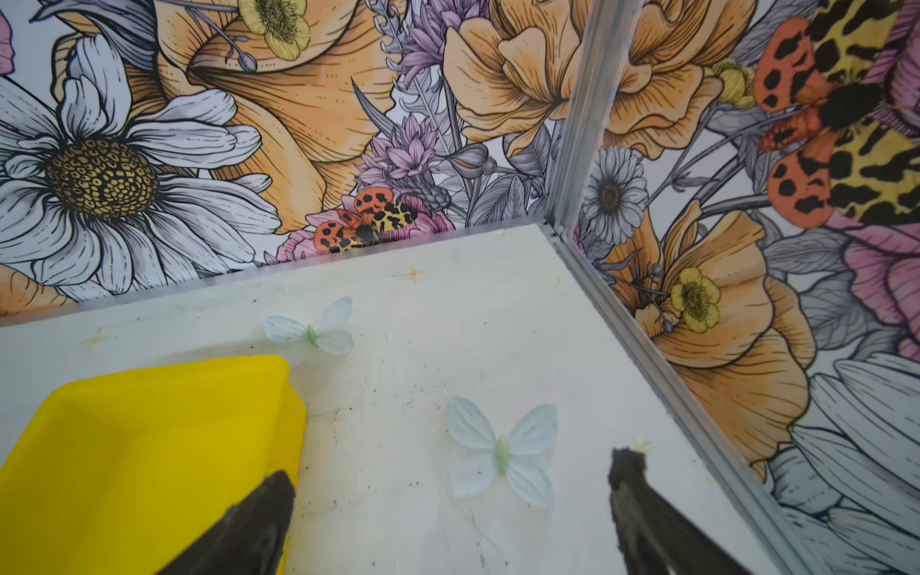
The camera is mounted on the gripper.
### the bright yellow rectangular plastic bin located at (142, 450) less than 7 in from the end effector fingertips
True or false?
False

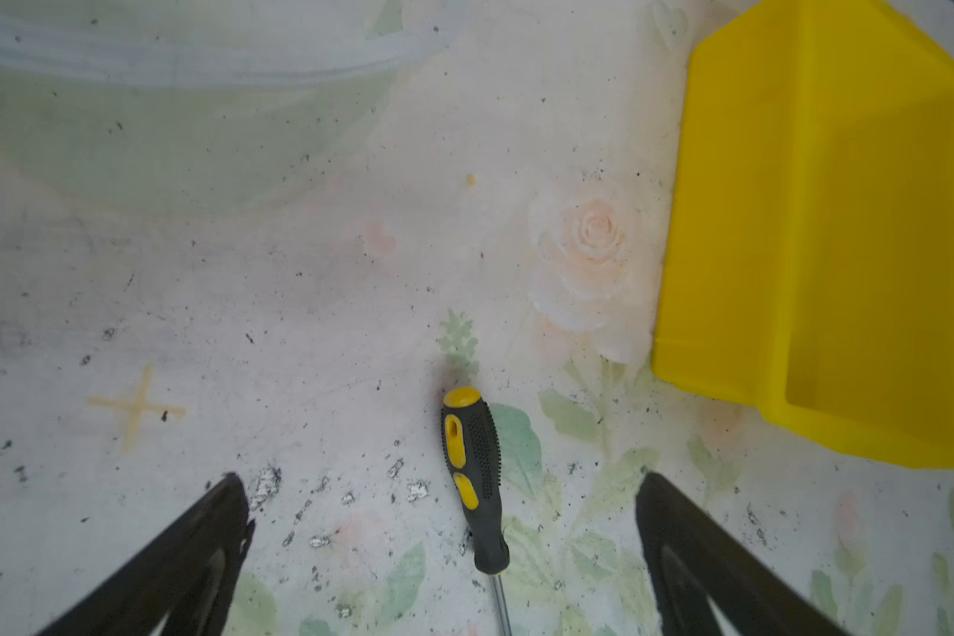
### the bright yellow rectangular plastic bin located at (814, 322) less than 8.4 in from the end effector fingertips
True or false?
False

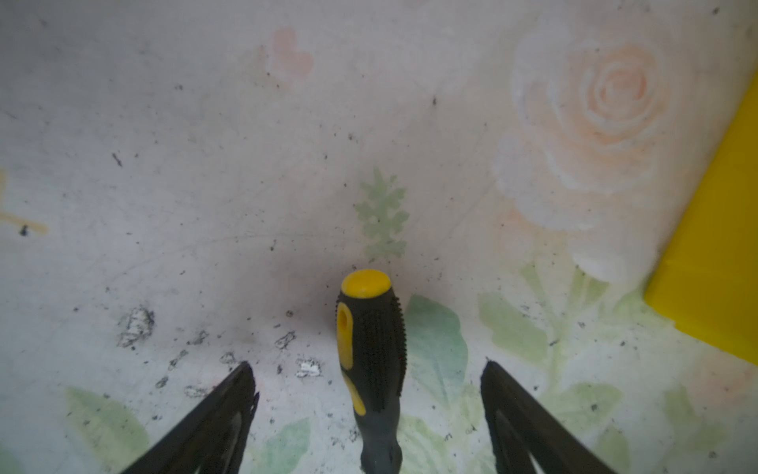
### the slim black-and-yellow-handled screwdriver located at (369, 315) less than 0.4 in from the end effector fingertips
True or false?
False

